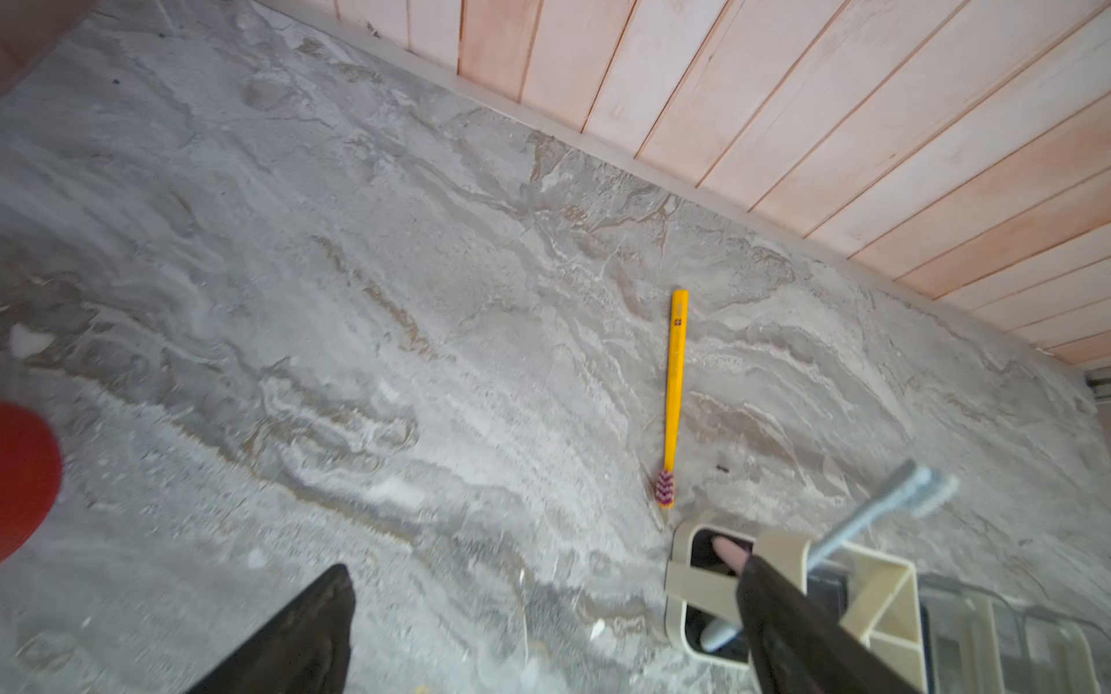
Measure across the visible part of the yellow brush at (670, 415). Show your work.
True size ≈ 17.3 cm
Edges: (664, 508), (679, 289)
Size in the image = √((679 − 664)² + (508 − 289)²) = 220 px
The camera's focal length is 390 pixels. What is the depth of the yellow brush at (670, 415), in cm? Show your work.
Distance = focal length × true size / size in the image = 390 × 17.3 / 220 = 30.7 cm
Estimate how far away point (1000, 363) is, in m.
0.448
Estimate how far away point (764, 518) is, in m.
0.315
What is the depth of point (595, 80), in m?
0.362
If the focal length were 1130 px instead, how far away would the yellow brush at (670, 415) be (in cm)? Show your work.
Distance = focal length × true size / size in the image = 1130 × 17.3 / 220 = 88.9 cm
